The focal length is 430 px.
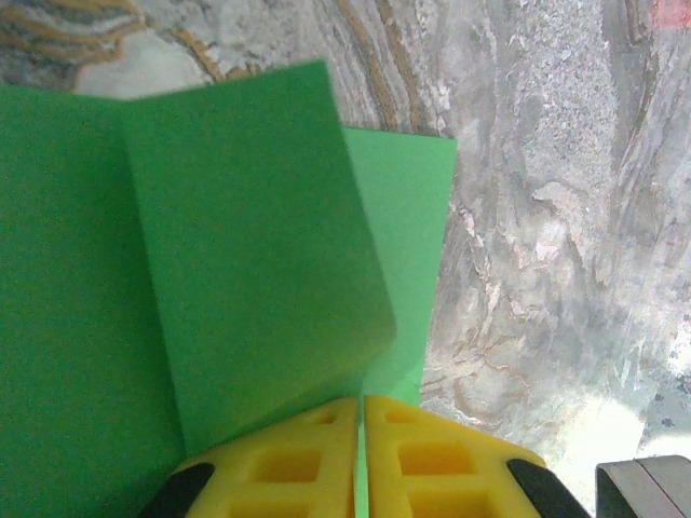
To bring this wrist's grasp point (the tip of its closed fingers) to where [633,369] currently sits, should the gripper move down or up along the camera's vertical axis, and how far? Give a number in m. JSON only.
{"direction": "down", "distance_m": 0.053}

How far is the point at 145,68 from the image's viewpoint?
0.049m

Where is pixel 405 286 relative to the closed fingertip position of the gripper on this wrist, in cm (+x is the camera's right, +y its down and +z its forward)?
(1.1, -2.9, 0.2)

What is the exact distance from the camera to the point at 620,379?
1.014ft

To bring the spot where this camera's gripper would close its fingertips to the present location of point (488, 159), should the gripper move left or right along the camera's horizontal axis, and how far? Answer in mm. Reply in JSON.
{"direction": "right", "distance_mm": 33}

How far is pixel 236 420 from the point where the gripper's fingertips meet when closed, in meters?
0.032

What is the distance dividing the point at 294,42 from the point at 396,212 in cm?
3.7

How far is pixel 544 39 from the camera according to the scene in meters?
0.108

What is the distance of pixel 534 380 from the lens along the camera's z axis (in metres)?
0.175

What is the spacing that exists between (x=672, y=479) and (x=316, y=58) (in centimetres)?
13.1

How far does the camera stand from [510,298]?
0.136 m

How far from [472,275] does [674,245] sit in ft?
0.952

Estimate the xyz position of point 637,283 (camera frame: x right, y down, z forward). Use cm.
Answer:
(17.8, 1.5, 26.0)

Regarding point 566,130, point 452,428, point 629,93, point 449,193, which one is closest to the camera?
point 452,428

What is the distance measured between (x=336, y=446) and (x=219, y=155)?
1.89 inches

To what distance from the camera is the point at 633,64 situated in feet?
0.512

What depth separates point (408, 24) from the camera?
0.247 ft

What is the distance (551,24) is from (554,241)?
71 millimetres

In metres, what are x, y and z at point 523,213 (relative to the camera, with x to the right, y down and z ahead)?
(0.051, -0.014, 0.126)

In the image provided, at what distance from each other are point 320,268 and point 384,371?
36mm

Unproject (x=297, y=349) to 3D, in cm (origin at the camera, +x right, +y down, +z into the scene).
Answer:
(-0.9, 1.6, 7.5)

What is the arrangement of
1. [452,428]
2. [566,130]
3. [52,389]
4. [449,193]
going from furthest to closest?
1. [566,130]
2. [449,193]
3. [452,428]
4. [52,389]

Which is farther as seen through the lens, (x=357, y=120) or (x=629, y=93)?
(x=629, y=93)

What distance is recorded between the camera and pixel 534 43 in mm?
105

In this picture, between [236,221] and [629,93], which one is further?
[629,93]

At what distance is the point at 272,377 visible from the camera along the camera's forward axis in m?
0.073

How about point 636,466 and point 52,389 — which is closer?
point 52,389
